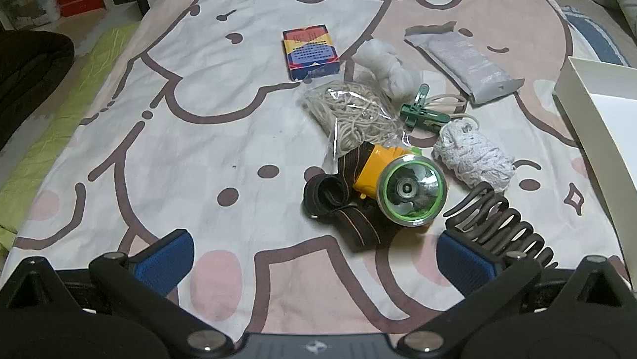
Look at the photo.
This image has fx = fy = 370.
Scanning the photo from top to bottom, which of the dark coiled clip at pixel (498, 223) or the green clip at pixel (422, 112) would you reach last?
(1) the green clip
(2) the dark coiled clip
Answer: 2
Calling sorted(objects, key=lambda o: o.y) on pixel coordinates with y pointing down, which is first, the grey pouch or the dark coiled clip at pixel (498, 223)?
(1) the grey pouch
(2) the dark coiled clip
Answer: 1
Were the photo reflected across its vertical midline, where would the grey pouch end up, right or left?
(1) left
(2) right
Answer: 1
